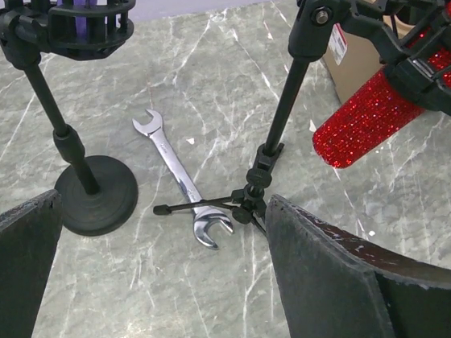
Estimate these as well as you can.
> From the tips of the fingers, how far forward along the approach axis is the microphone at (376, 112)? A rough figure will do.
Around 9 centimetres to go.
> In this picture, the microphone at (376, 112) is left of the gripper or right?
I'd say right.
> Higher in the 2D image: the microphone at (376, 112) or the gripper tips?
In the 2D image, the microphone at (376, 112) appears higher than the gripper tips.
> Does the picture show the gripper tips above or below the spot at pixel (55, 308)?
In the picture, the gripper tips are above the spot at pixel (55, 308).
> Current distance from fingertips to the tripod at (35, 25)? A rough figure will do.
It measures 16 centimetres.
